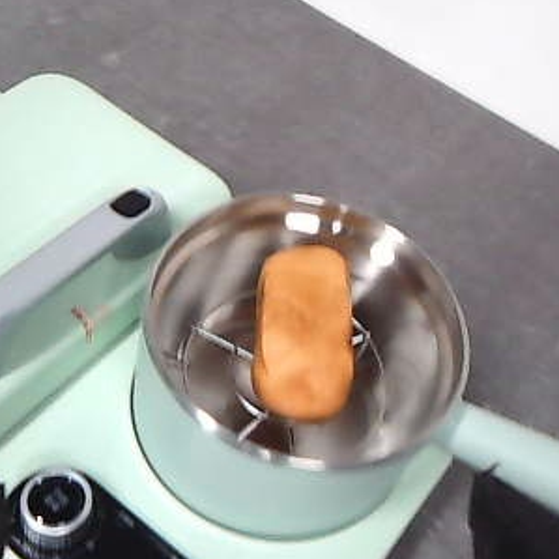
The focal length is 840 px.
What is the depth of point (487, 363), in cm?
57.6
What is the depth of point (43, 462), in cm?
42.2
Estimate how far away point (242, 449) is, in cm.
35.8
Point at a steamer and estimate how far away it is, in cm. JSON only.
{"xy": [268, 483], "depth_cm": 36.9}
